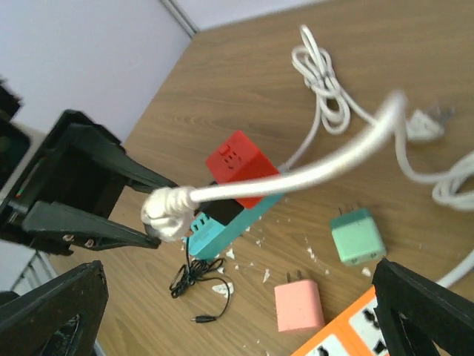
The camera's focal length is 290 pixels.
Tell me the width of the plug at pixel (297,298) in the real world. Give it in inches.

1.7 inches

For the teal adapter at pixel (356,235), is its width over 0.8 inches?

yes

